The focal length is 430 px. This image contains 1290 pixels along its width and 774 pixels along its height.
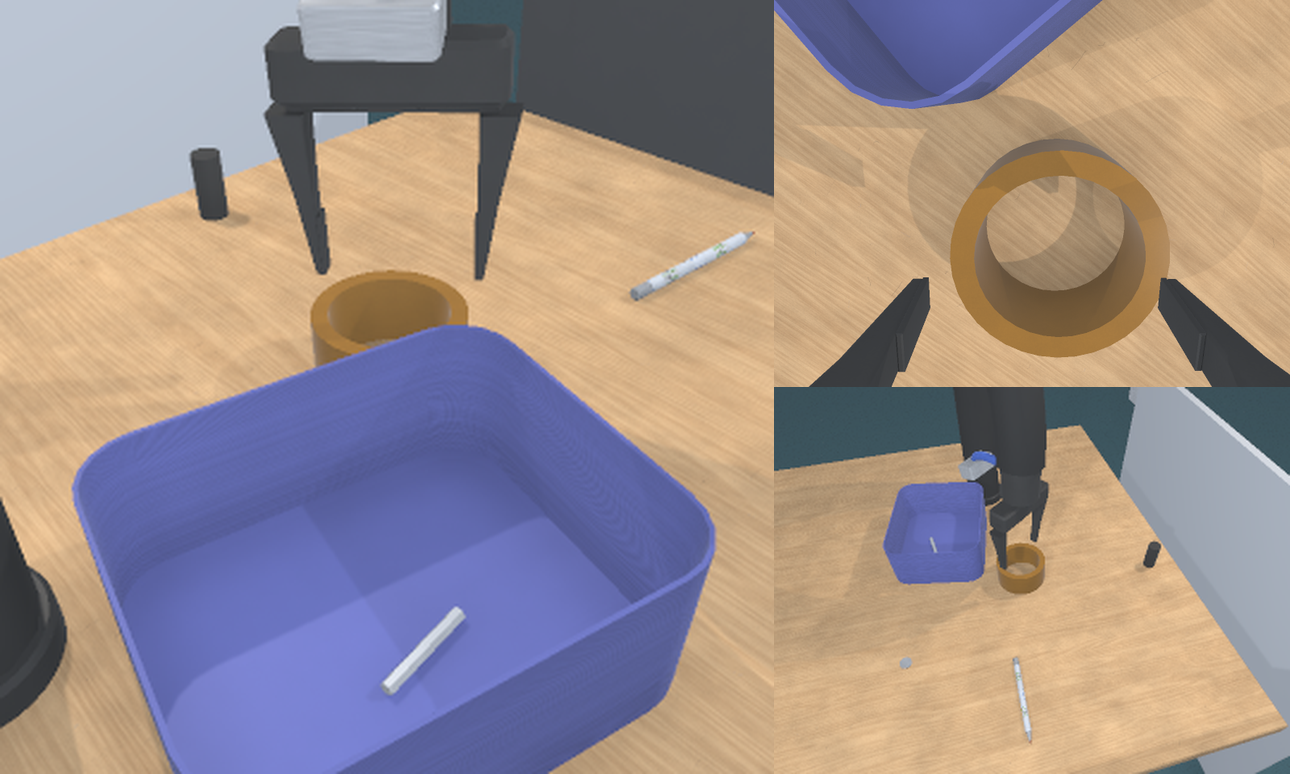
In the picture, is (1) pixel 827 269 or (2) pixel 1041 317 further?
(1) pixel 827 269

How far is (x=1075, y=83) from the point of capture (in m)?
0.220

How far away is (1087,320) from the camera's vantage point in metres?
0.208

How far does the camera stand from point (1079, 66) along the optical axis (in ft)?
0.715

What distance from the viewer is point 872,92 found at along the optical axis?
5.47 inches

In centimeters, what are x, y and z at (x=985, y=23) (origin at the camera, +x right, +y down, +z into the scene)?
(-2.3, -8.3, 21.1)

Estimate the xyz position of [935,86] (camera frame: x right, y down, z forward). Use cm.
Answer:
(-4.9, -5.4, 21.8)

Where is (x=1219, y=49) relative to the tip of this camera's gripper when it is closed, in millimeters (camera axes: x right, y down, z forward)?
(89, -110, 49)

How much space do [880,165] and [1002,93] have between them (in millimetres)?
76

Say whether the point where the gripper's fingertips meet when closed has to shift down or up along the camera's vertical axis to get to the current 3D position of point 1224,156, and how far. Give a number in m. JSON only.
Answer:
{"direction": "up", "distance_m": 0.058}

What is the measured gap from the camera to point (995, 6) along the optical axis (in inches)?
8.23

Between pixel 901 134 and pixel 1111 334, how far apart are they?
145 millimetres

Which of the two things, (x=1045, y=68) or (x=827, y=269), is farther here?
(x=827, y=269)

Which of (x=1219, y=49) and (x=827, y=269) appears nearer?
(x=1219, y=49)

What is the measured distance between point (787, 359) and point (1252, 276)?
0.909ft

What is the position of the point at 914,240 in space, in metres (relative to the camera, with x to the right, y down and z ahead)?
(-0.066, 0.026, 0.240)

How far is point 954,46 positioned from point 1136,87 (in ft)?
0.308

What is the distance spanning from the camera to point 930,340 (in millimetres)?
254

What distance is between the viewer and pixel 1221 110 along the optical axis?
222mm

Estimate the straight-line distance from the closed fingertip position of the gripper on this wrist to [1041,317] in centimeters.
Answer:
5.4

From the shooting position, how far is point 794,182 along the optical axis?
23.3 cm

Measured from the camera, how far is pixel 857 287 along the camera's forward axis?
24.7 centimetres

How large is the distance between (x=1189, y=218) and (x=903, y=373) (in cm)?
19.0

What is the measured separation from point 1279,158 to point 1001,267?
6.31 inches

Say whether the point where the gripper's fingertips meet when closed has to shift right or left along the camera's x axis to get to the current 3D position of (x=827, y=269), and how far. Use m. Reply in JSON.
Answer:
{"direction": "left", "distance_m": 0.121}
